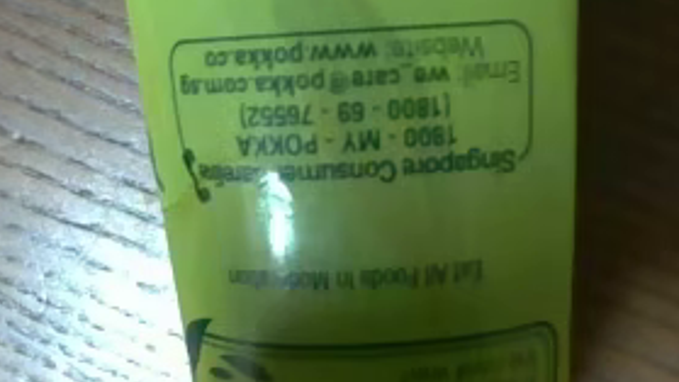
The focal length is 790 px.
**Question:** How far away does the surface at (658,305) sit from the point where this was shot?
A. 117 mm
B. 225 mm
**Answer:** A

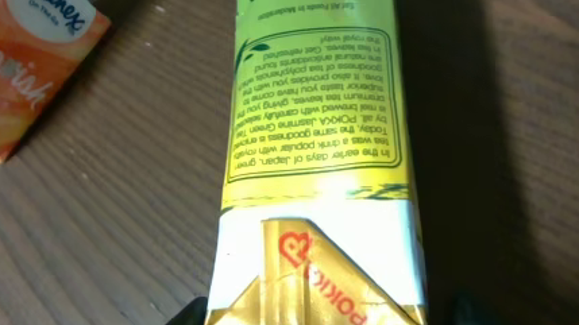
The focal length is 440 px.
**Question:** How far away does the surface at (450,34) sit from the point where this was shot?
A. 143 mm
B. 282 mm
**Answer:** A

